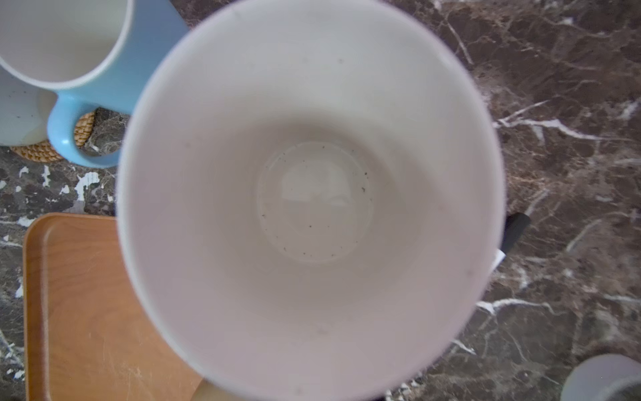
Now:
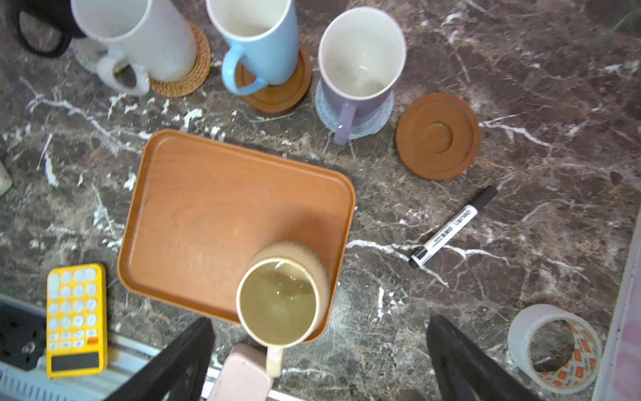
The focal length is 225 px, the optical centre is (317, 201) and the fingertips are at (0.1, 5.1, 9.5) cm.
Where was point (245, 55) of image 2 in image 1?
[90, 103]
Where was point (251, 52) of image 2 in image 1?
[97, 96]
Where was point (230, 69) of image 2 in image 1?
[64, 137]
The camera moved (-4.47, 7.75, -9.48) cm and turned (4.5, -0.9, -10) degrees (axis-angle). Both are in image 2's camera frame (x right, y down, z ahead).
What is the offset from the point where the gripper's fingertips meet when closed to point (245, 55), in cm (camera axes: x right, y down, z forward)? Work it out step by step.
Same point in image 1: (90, 103)
Lens distortion: small
Without the rotation = (90, 103) rotated by (-4.5, 0.9, 10) degrees = (123, 89)
Disparity in x = 123 − 245 = -122 px
Pixels from centre = 123 − 317 = -194 px
Depth = (focal length × move right − pixels from centre × move ahead) / disparity = (225 × (-4.47) − (-194) × (-9.48)) / (-122) = (-1005.75 − 1839.12) / (-122) = -2844.87 / (-122) = 23.3 cm
Right of the camera ≈ -7.5 cm
Down from the camera ≈ -14.0 cm
Offset = (right, down, depth) − fingertips = (-7.5, -14.0, 23.3) − (0.1, 5.1, 9.5) = (-7.6, -19.1, 13.8) cm
Between the fingers? no
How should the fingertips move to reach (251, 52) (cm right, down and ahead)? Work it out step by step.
Same point in image 1: (97, 96)
Lens distortion: small
Without the rotation = (97, 96) rotated by (-4.5, 0.9, 10) degrees = (131, 84)
Disparity in x = 131 − 251 = -120 px
Pixels from centre = 131 − 317 = -186 px
Depth = (focal length × move right − pixels from centre × move ahead) / disparity = (225 × (-4.47) − (-186) × (-9.48)) / (-120) = (-1005.75 − 1763.28) / (-120) = -2769.03 / (-120) = 23.1 cm
Right of the camera ≈ -6.8 cm
Down from the camera ≈ -14.3 cm
Offset = (right, down, depth) − fingertips = (-6.8, -14.3, 23.1) − (0.1, 5.1, 9.5) = (-6.9, -19.4, 13.6) cm
Between the fingers? no
